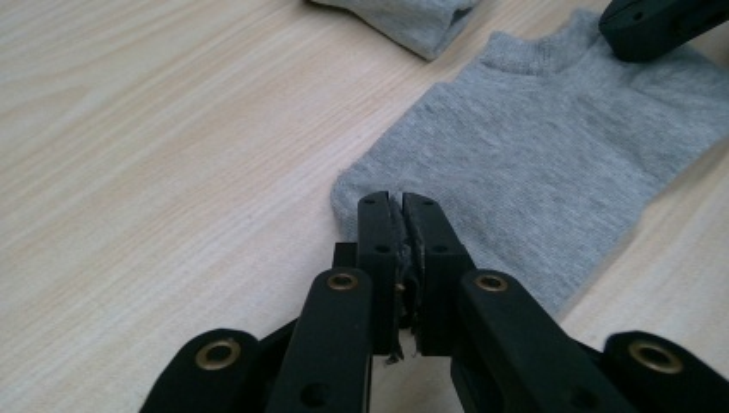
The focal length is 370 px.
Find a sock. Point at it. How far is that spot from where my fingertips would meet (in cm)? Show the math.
Where the fingertips would meet: at (396, 231), depth ~ 11.4 cm
Sock: at (532, 162), depth ~ 12.9 cm
Forward = object depth - fingertip depth = 12.9 - 11.4 = 1.5 cm
Right of the fingertips ~ 4.8 cm
Down from the fingertips ~ -2.3 cm
Total distance = sqrt(forward**2 + right**2 + down**2) = sqrt(1.5**2 + 4.8**2 + (-2.3)**2) = 5.5 cm
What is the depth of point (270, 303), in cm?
11.2
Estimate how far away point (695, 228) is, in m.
0.118
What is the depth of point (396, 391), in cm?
10.0
